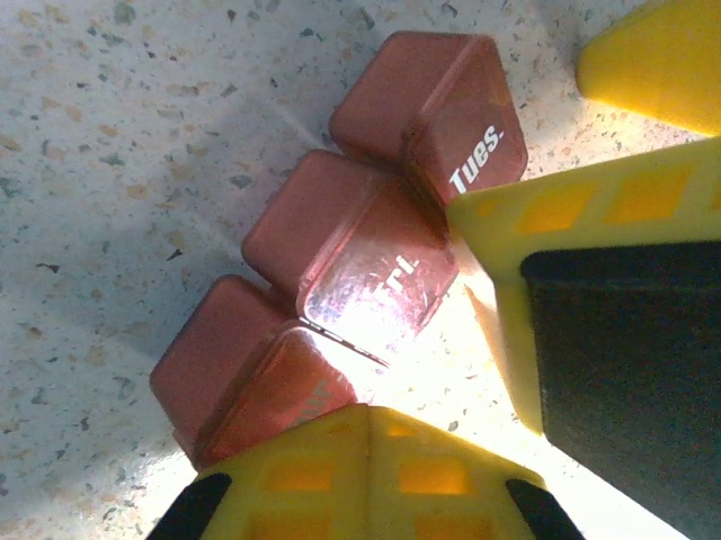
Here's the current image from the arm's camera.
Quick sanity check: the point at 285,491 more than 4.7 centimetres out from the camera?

yes

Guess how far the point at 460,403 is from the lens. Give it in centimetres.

12.7

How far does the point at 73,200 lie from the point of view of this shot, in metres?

0.080

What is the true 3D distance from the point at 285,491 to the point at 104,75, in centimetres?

7.7

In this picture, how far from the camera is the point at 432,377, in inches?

4.8

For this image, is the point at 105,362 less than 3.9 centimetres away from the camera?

no

